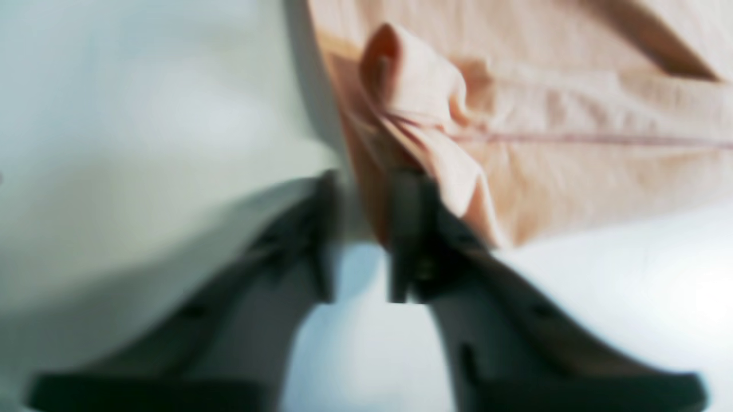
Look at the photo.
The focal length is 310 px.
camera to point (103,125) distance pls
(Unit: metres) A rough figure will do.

0.11

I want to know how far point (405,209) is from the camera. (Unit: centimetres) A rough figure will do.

9

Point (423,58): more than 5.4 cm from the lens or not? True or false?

true

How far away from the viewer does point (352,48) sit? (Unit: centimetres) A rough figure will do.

12

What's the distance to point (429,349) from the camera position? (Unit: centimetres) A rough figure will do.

13

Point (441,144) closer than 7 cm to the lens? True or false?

false

